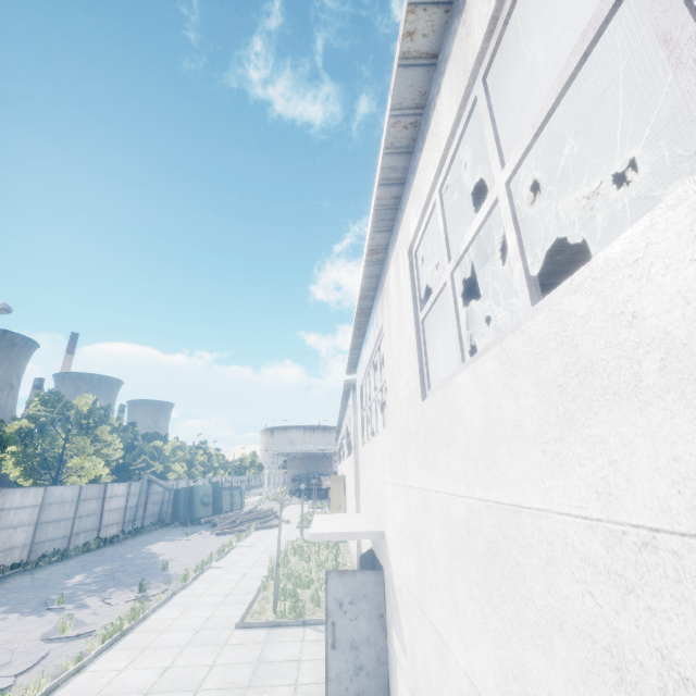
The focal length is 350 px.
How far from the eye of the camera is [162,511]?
32.4m

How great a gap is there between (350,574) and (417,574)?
3326 mm

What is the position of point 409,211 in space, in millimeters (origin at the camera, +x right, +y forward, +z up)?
(829, 4695, 1841)

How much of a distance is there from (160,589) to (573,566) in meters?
16.8

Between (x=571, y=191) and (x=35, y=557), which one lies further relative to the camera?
(x=35, y=557)

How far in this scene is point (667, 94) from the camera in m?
4.13

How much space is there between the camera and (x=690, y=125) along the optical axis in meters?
4.61

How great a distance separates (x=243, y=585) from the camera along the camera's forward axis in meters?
13.8

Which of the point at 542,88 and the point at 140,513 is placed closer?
the point at 542,88

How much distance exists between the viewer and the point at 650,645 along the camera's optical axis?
1183mm

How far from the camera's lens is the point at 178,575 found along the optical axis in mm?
15352

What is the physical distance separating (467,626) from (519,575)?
1.19 meters

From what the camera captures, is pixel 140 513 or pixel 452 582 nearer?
pixel 452 582

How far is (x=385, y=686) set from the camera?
6391mm

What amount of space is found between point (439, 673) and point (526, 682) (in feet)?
6.76

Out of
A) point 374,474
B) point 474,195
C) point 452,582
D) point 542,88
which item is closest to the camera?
point 452,582

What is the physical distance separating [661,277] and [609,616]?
1.29 m

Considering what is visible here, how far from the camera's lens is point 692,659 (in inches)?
41.3

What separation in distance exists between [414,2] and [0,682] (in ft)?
45.1

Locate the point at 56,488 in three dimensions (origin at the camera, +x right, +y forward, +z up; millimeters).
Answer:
(-16663, 19859, -8037)

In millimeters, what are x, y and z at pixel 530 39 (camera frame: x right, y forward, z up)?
(1774, 3389, 3002)

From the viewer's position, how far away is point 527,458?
1912 mm

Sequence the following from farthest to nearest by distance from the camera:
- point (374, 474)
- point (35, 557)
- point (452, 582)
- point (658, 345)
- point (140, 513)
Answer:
point (140, 513) > point (35, 557) > point (374, 474) > point (452, 582) > point (658, 345)
